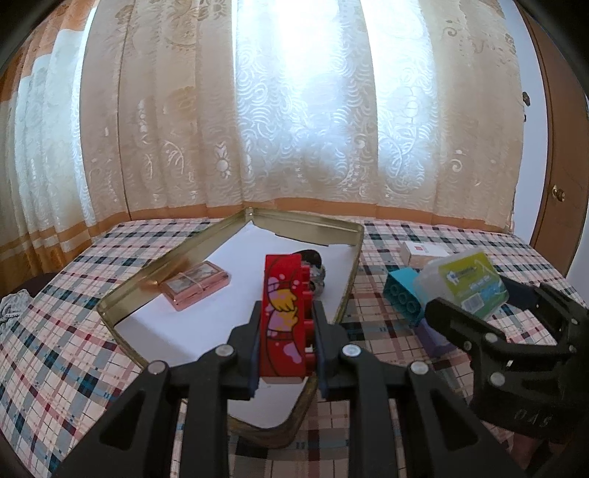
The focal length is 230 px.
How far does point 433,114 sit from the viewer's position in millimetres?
317

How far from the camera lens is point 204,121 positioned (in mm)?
353

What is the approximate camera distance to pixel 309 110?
37.8 cm

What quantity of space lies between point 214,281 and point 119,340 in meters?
0.129

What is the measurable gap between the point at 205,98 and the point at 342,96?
25.1 centimetres

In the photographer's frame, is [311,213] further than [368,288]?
Yes

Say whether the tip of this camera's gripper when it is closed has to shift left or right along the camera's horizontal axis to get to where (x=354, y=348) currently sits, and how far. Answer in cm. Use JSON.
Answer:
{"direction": "right", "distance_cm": 2.5}

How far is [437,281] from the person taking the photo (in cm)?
11.1

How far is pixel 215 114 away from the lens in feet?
1.132

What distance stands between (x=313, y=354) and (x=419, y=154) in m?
0.450

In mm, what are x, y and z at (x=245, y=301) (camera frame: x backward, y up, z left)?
(-236, -54, 46)

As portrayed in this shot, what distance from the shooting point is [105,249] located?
0.349 m

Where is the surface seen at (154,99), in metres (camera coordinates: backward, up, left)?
(-0.324, 0.315, 0.277)

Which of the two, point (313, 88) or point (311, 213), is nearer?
point (313, 88)

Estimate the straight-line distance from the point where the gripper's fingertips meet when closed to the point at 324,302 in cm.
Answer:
11.3

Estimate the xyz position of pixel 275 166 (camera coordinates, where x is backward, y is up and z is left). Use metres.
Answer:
(-0.427, 0.170, 0.027)

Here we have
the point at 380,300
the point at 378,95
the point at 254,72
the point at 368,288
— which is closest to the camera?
the point at 380,300

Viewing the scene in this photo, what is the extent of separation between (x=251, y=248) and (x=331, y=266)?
0.393 ft

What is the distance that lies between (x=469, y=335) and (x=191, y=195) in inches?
19.93

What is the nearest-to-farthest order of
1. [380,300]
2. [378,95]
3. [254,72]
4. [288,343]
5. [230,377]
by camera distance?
[230,377]
[288,343]
[380,300]
[254,72]
[378,95]

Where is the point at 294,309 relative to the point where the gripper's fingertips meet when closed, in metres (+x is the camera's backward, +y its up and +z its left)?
(0.032, 0.009, -0.003)

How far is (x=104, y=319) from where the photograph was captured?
145 millimetres

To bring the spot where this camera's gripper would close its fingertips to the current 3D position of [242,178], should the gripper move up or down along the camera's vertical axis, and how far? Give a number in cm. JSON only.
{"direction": "up", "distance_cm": 17.9}

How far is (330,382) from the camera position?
2.64 inches

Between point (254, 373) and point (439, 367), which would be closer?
point (254, 373)

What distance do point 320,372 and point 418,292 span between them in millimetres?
88

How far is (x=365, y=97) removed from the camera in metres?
0.317
